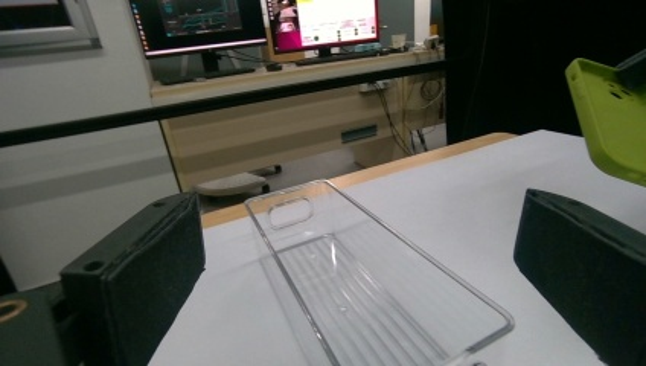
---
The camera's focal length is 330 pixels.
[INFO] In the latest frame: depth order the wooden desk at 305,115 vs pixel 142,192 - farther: The wooden desk at 305,115
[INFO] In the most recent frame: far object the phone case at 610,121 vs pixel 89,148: Pixel 89,148
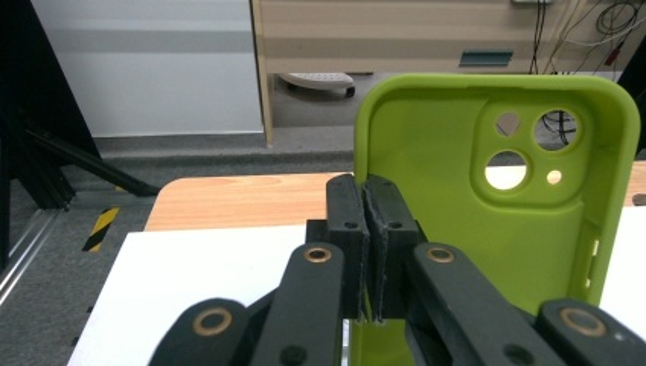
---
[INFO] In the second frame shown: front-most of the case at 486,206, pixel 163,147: The case at 486,206
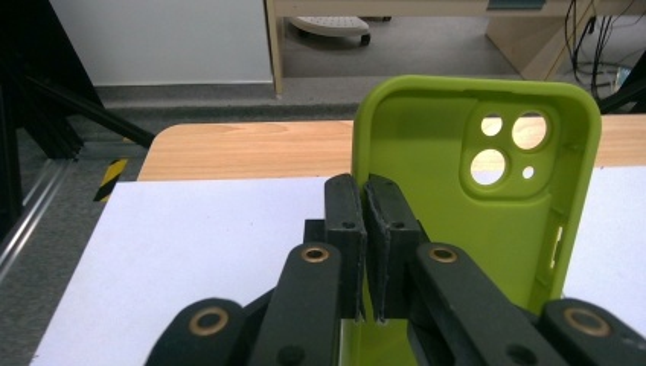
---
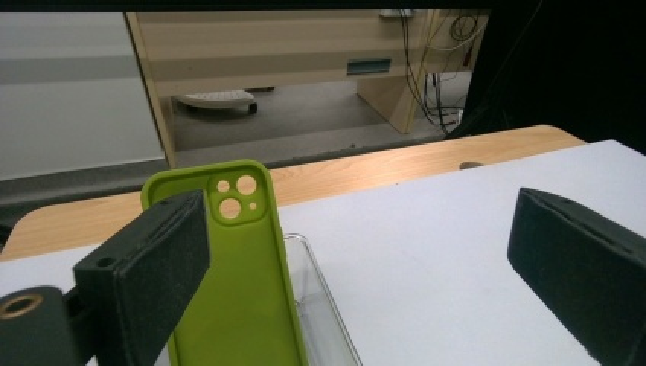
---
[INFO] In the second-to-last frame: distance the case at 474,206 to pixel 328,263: 9 cm
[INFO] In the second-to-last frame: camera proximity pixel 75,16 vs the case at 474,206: The case at 474,206
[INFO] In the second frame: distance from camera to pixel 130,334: 22 cm
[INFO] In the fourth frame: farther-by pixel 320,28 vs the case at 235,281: 110 cm
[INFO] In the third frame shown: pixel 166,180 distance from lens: 26 cm
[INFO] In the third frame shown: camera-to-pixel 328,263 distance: 7 cm
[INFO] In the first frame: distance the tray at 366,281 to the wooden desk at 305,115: 134 cm
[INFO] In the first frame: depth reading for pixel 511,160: 57 cm
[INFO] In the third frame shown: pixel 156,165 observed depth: 30 cm
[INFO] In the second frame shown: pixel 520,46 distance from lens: 130 cm
